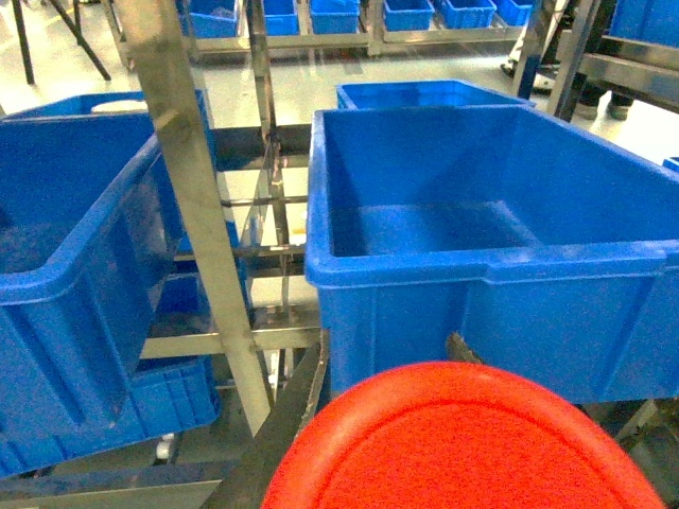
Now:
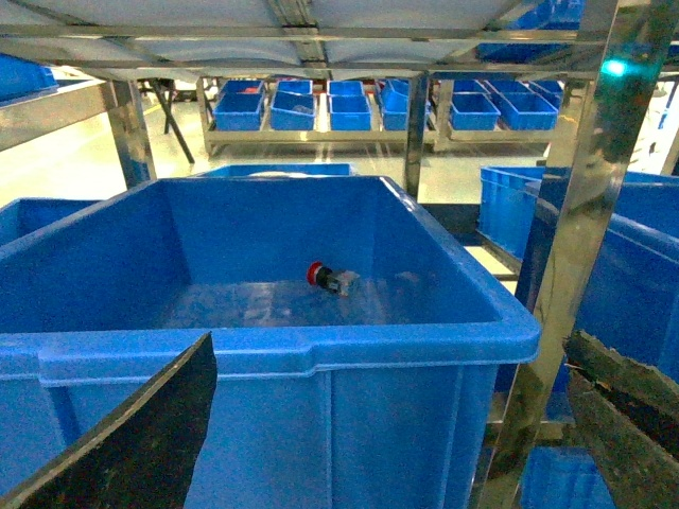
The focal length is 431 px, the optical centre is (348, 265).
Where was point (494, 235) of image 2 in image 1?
hidden
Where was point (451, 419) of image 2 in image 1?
[22, 342]
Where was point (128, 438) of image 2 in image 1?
on the gripper
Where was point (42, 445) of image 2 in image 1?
out of view
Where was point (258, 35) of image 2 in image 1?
out of view
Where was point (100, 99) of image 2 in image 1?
out of view
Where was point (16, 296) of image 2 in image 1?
out of view
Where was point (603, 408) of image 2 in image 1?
on the gripper
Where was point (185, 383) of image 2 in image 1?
on the gripper
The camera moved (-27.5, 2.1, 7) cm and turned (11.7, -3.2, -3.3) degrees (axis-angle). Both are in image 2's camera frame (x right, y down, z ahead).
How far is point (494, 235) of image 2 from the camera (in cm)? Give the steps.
Same point in image 1: hidden, so can't triangulate
Estimated depth ≈ 99.0 cm
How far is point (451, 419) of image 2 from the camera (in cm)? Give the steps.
Same point in image 1: (22, 342)
Lens distortion: small
Corrected for the turn = (22, 342) rotated by (-11.7, 3.2, 3.3) degrees = (36, 413)
Parallax in x = 36 − 451 = -415 px
Pixels from centre = 36 − 348 = -312 px
Depth = (focal length × move right − pixels from centre × move ahead) / parallax = (431 × (-27.5) − (-312) × 7) / (-415) = (-11852.5 − (-2184)) / (-415) = -9668.5 / (-415) = 23.3 cm
